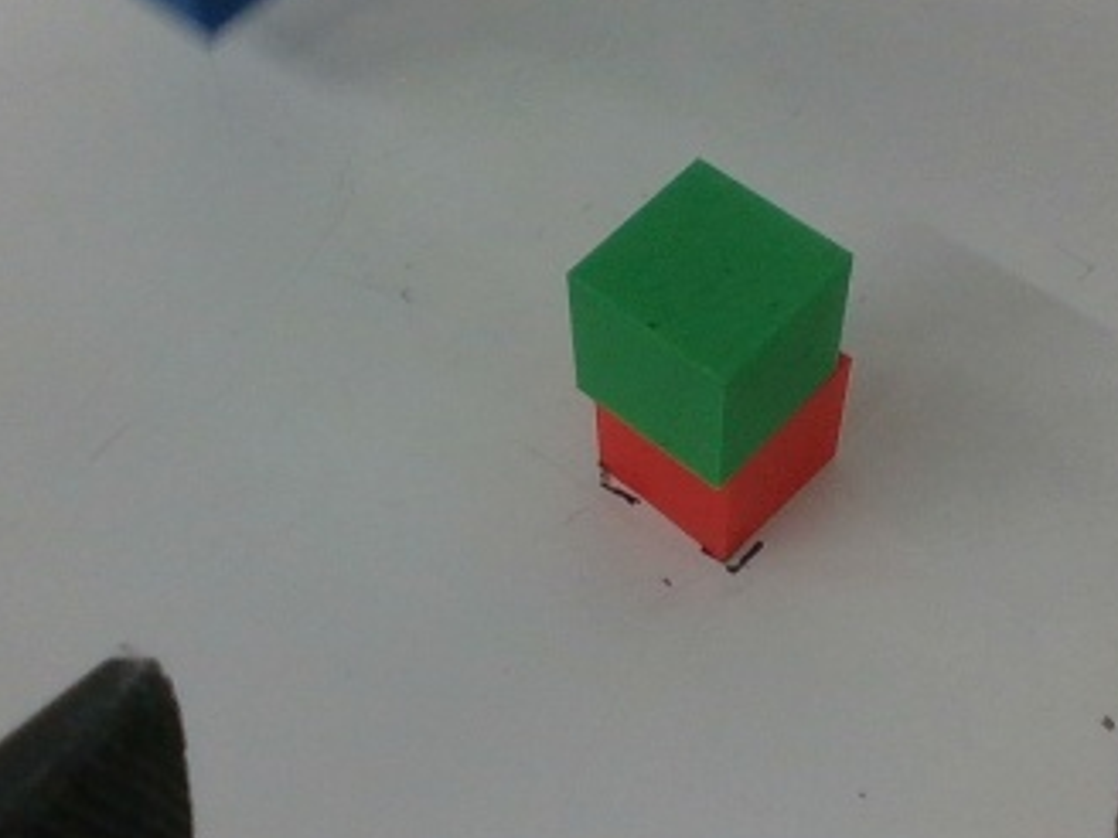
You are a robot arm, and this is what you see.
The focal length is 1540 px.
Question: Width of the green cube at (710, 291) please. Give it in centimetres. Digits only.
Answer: 6.9

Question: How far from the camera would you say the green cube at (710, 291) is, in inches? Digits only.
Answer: 14.8

